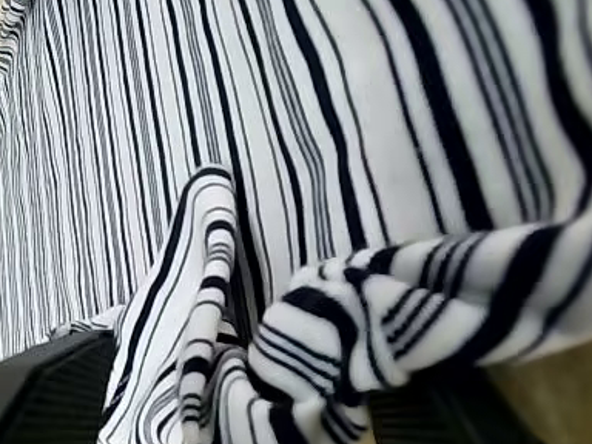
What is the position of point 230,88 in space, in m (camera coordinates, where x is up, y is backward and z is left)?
(0.040, -0.146, 0.020)

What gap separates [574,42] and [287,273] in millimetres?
69

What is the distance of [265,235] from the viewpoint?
0.126 meters

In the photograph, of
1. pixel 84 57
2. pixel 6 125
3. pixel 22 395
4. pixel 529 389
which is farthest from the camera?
pixel 6 125

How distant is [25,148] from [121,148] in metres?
0.145

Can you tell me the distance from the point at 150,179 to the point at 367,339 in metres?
0.131

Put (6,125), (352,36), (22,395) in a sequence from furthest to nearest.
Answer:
(6,125) → (352,36) → (22,395)

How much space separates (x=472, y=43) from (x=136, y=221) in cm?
13.5

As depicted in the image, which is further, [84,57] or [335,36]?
[84,57]

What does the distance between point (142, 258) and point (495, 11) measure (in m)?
0.135

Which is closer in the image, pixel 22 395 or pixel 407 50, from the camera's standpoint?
pixel 22 395

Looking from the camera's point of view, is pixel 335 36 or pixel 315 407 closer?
pixel 315 407

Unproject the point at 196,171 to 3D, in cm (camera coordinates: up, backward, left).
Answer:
(1.6, -15.3, 3.3)

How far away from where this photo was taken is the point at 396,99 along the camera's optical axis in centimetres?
10.7

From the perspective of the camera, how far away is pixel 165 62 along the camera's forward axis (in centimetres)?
17.7

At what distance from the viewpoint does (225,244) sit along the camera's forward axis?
12.8cm

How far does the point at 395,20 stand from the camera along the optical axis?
109 mm

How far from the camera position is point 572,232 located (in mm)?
77

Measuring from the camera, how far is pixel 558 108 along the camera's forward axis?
0.088 meters

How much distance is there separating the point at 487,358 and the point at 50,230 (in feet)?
0.823

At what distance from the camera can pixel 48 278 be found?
9.83 inches

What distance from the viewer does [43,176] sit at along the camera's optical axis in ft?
0.903

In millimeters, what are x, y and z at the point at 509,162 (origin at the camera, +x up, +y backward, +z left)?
(10, -91, -37)
